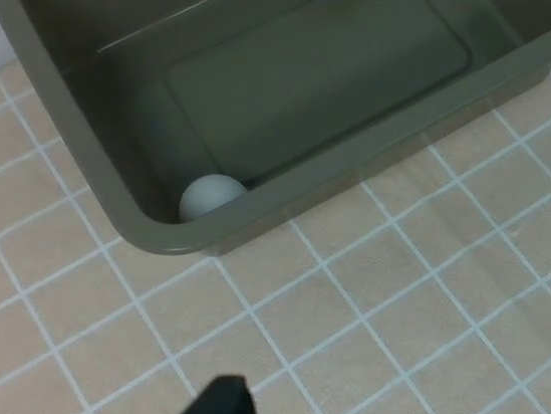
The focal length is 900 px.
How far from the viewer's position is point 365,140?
17.41 inches

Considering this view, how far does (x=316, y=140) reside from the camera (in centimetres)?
54.7

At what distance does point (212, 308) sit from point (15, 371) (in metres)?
0.104

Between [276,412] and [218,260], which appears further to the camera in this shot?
[218,260]

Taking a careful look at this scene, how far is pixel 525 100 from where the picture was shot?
558mm

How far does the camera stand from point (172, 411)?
1.564 feet

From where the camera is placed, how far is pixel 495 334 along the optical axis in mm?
485

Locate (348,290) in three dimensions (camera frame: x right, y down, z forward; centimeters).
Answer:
(4.0, 4.7, 50.2)

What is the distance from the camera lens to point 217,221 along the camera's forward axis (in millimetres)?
425

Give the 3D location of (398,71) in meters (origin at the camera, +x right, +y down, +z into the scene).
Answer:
(0.078, -0.086, 0.568)

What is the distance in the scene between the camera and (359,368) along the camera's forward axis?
0.481m

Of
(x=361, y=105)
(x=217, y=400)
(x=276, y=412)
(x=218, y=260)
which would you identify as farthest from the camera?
(x=361, y=105)

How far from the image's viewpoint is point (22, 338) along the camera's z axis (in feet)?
1.645

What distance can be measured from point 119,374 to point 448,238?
194mm

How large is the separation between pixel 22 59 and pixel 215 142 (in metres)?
0.122

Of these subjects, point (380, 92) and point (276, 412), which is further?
point (380, 92)

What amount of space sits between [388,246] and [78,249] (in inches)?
6.81

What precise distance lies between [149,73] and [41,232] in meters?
0.119

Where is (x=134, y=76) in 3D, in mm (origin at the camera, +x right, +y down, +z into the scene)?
(-85, -80, 576)

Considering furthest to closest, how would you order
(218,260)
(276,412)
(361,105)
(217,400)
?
(361,105) → (218,260) → (276,412) → (217,400)

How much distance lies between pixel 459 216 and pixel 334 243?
7.5 cm

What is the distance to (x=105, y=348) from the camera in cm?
49.6

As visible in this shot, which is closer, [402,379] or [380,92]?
[402,379]
